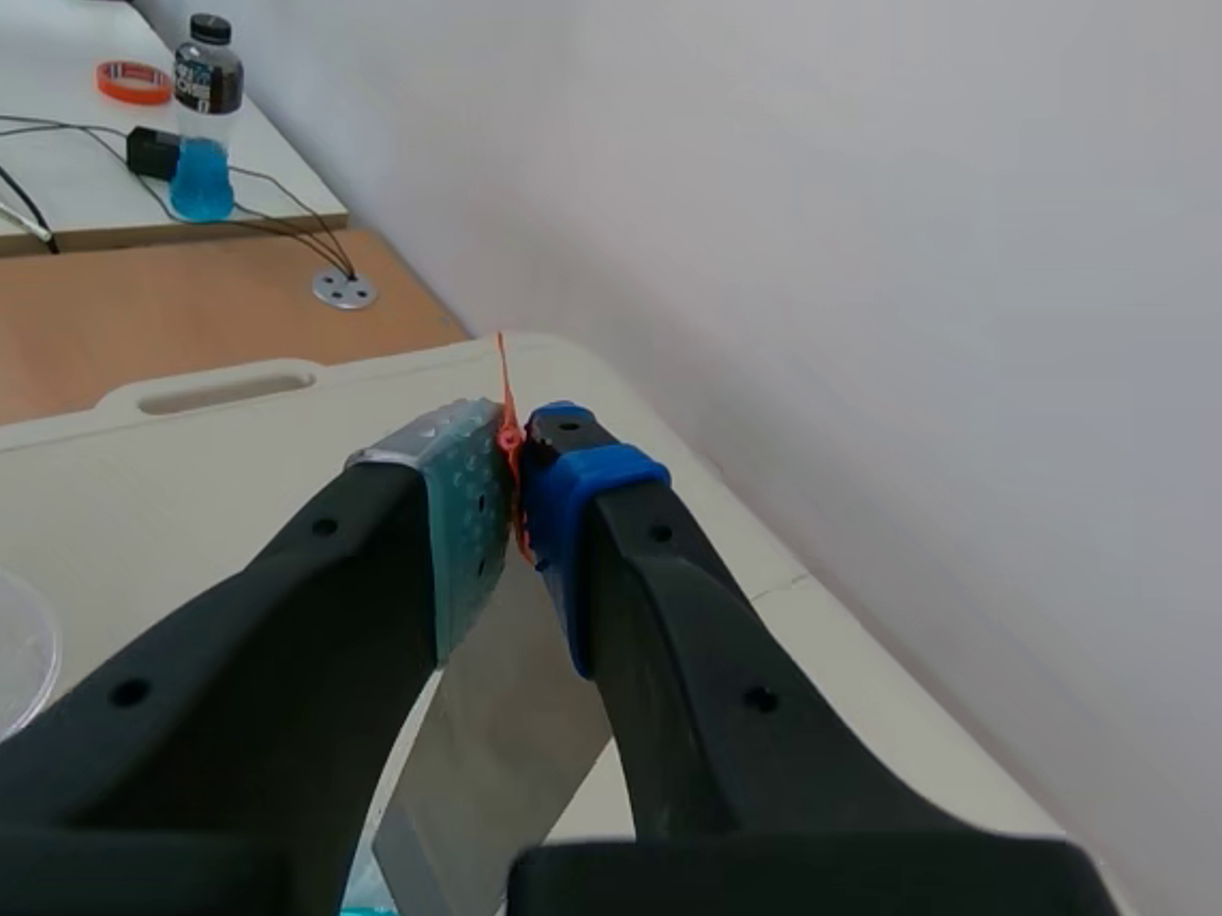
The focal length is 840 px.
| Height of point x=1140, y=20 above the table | 34 centimeters |
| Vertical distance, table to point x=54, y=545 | 0 centimeters |
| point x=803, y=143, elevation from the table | 18 centimeters |
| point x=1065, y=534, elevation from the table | 7 centimeters |
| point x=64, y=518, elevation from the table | 0 centimeters |
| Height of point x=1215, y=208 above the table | 28 centimeters |
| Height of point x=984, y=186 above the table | 23 centimeters |
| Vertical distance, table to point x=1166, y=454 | 15 centimeters |
